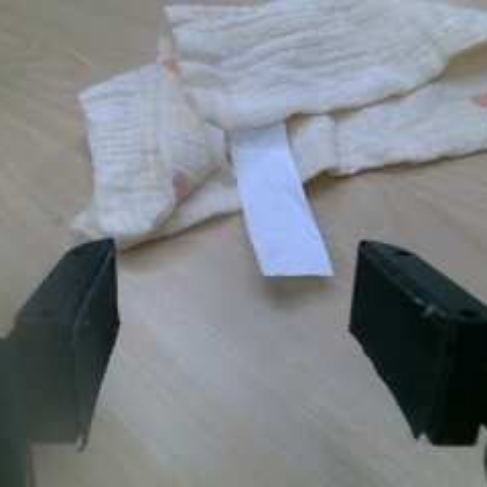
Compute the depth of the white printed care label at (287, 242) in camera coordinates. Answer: 0.182 m
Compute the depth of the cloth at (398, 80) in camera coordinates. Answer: 0.239 m
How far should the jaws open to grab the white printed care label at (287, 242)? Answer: 0.028 m
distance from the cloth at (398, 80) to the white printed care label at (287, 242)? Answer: 0.128 m
